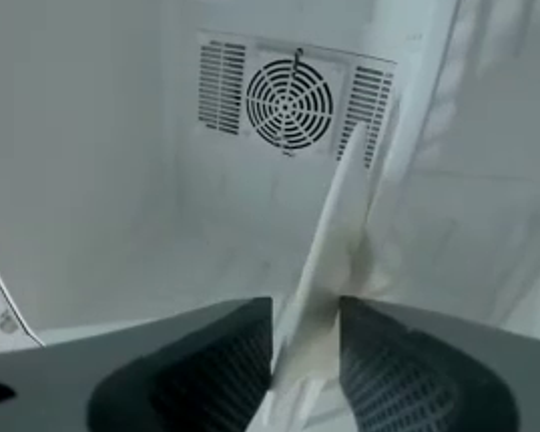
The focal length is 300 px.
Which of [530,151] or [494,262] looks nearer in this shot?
[530,151]

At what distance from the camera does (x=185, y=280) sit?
308 mm

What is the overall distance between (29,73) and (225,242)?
9.94 inches

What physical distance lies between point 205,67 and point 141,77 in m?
0.061

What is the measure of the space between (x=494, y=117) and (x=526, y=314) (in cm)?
17.2

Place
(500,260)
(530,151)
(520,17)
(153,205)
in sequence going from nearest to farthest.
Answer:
(520,17), (530,151), (500,260), (153,205)

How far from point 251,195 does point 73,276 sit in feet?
0.610

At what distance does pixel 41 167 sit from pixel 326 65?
0.233 m

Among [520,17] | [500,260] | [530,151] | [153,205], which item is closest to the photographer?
[520,17]

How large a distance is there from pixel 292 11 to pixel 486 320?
35.4 cm

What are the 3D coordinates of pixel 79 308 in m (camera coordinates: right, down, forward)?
(-0.171, 0.087, 0.257)

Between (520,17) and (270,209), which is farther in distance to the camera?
(270,209)

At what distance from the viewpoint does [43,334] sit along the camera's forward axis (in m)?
0.237

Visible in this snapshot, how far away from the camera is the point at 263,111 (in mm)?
261

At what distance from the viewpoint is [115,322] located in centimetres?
25.9

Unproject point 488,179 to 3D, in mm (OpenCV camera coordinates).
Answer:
(188, -25, 222)

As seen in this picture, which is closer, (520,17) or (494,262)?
(520,17)

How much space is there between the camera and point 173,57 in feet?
0.877

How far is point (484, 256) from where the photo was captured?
257 mm

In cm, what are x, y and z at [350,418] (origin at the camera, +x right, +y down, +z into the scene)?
(5.6, 15.5, 21.0)

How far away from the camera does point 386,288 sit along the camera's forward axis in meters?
0.308

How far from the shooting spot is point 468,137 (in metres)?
0.211

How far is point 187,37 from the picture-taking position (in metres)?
0.253
